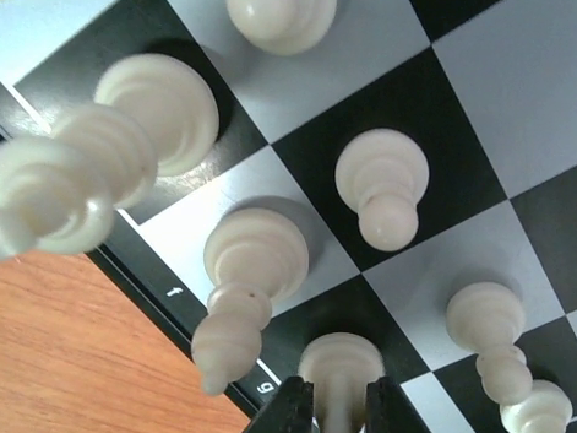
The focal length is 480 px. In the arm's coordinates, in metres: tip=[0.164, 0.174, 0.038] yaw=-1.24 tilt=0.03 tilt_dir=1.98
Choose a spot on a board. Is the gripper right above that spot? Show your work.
Board: at (554, 74)
Where the gripper would land: (345, 395)
Gap right in the picture ≈ 0.034 m
Gap up in the picture ≈ 0.060 m
Picture right, in the arm's axes = (cos(yaw), sin(yaw)) = (cos(-1.24), sin(-1.24)) = (0.325, -0.946)
Picture up, in the arm's axes = (-sin(yaw), cos(yaw)) = (0.946, 0.325)
Move = gap right × picture right + gap up × picture up = 0.034 × (0.325, -0.946) + 0.060 × (0.946, 0.325) = (0.068, -0.013) m
New position = tip + move = (0.164, 0.174) + (0.068, -0.013) = (0.232, 0.161) m
Distance to move = √(0.068² + (-0.013)²) = 0.069 m
Lined up (within 0.02 m)? 0.069 ≥ 0.02, so no
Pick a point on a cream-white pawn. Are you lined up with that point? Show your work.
Cream-white pawn: at (342, 362)
Where the gripper would land: (345, 395)
Gap right in the picture ≈ 0.000 m
Gap up in the picture ≈ 0.005 m
Picture right, in the arm's axes = (cos(yaw), sin(yaw)) = (cos(-1.24), sin(-1.24)) = (0.325, -0.946)
Picture up, in the arm's axes = (-sin(yaw), cos(yaw)) = (0.946, 0.325)
Move = gap right × picture right + gap up × picture up = 0.000 × (0.325, -0.946) + 0.005 × (0.946, 0.325) = (0.005, 0.002) m
New position = tip + move = (0.164, 0.174) + (0.005, 0.002) = (0.169, 0.176) m
Distance to move = √(0.005² + 0.002²) = 0.005 m
Lined up (within 0.02 m)? 0.005 < 0.02, so yes
